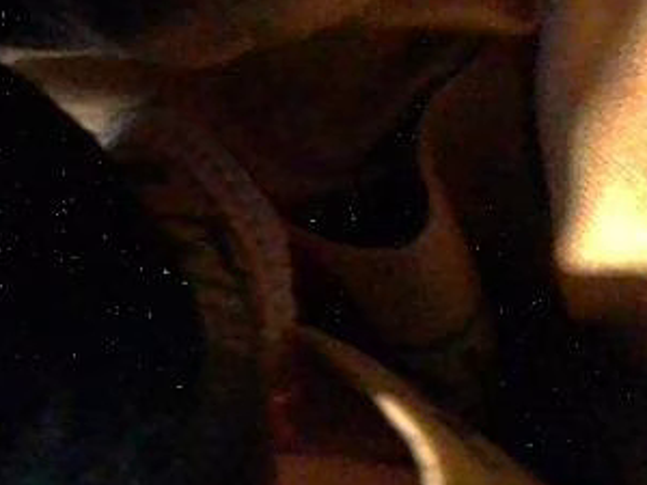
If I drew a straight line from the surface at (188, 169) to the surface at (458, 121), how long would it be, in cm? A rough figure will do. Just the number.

3

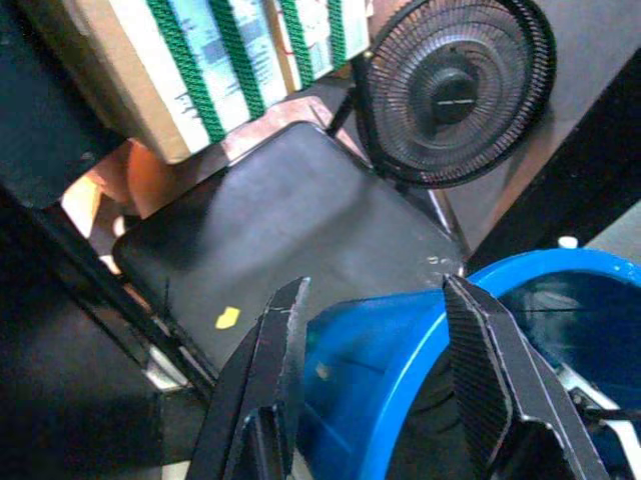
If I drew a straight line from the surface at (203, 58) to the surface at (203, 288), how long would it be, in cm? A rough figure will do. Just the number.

35

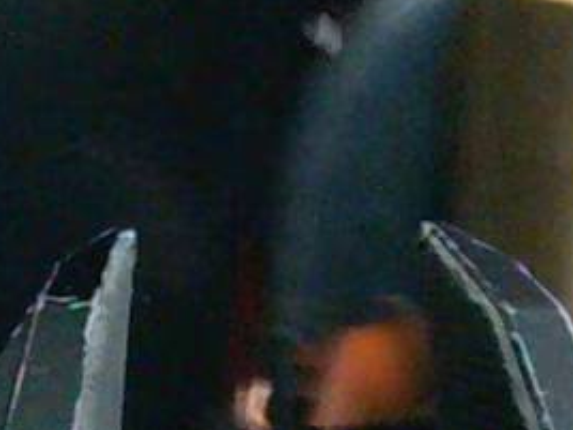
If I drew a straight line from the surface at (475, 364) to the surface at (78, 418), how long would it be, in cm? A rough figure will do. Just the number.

4

